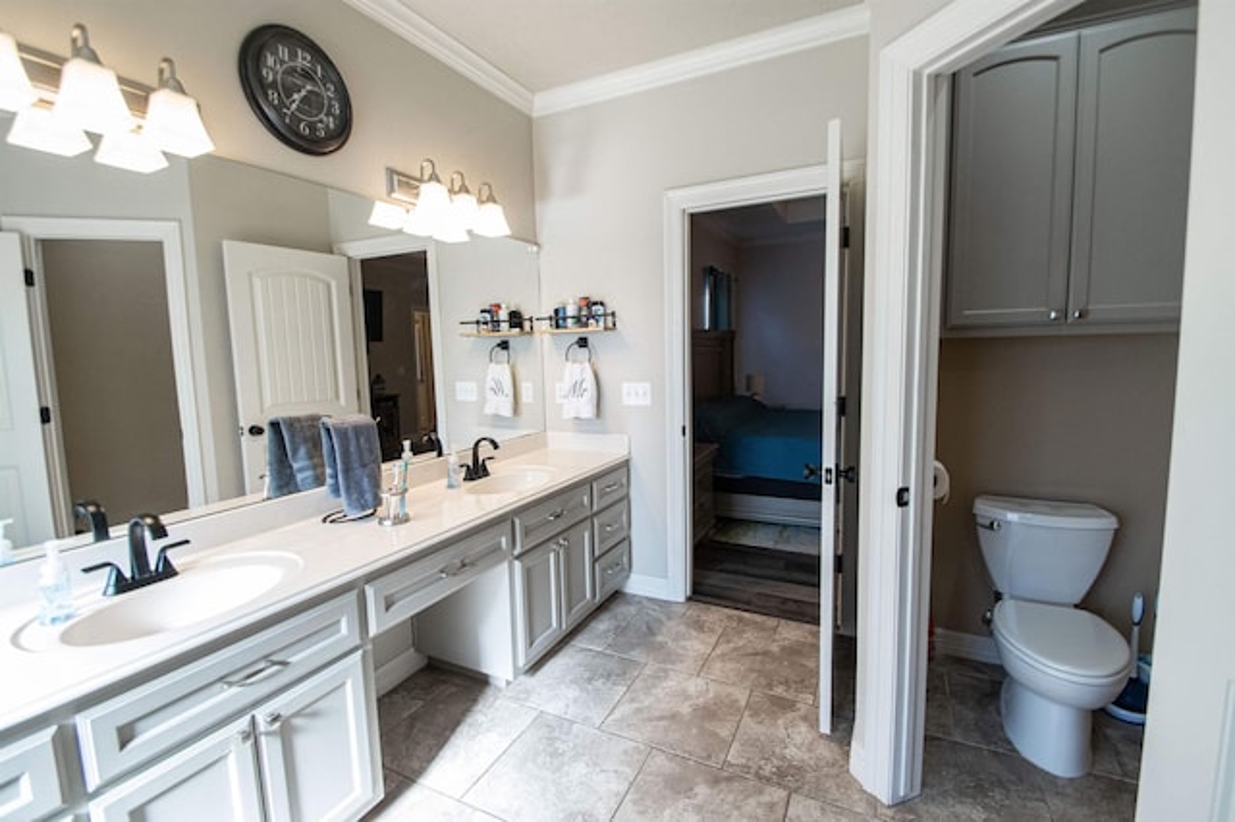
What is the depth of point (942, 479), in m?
1.85
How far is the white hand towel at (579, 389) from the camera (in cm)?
296.5
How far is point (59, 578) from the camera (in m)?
1.19
